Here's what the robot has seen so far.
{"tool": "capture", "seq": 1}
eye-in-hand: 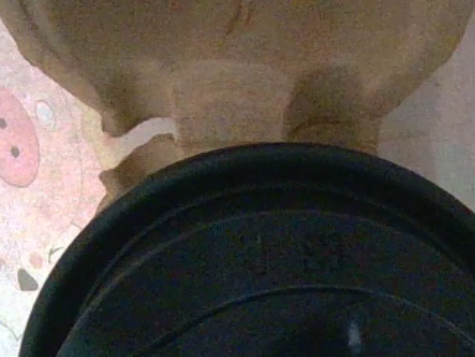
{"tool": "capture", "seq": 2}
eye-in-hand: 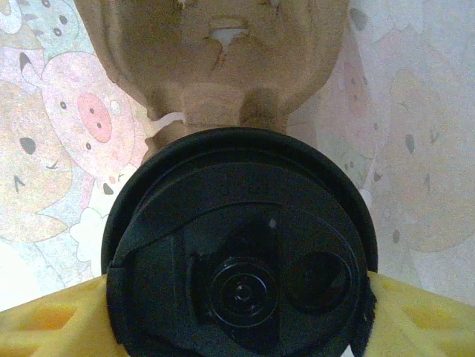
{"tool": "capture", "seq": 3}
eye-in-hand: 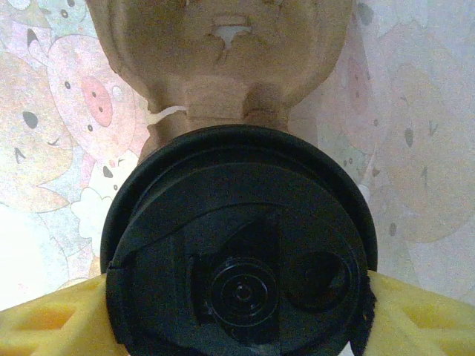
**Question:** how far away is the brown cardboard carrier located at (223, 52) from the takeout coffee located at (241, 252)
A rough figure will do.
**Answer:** 92 millimeters.

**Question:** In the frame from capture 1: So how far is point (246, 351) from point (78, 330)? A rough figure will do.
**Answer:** 22 millimeters.

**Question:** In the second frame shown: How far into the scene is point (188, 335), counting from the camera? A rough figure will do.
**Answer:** 88 millimeters.

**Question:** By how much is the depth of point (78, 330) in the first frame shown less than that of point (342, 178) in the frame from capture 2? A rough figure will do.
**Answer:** 24 millimeters.

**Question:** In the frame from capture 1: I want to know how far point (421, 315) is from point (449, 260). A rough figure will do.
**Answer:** 9 millimeters.

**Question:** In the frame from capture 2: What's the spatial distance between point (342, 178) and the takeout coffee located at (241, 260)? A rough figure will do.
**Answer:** 45 millimeters.

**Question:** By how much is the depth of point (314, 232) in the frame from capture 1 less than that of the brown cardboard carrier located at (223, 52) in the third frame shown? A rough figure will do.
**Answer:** 54 millimeters.

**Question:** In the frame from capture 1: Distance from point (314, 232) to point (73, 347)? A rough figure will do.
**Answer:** 35 millimeters.

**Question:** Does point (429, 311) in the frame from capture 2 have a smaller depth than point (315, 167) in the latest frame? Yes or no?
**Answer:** Yes.

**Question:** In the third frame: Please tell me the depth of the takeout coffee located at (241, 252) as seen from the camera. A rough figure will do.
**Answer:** 75 millimeters.

